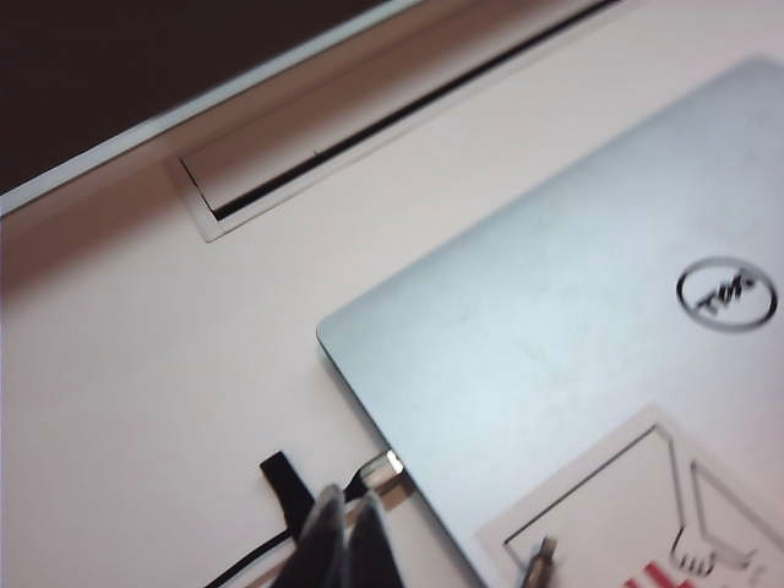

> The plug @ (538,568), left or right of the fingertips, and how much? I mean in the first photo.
right 5.6 cm
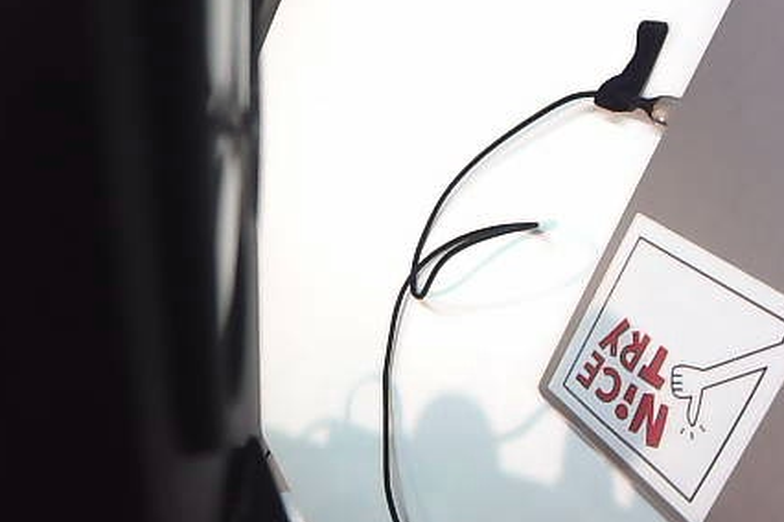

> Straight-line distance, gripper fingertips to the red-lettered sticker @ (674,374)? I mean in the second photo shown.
29.5 cm
